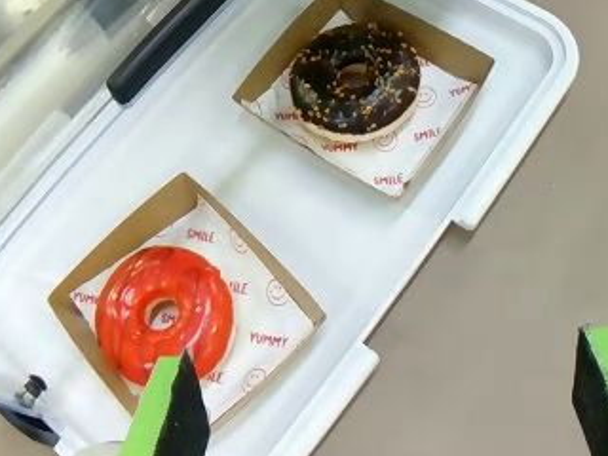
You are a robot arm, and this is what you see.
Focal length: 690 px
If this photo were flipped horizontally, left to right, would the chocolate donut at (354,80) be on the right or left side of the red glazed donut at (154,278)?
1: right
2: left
2
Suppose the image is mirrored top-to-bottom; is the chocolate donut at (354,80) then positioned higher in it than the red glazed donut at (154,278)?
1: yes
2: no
2
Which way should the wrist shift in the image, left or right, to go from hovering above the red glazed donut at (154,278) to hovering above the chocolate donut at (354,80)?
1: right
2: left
1
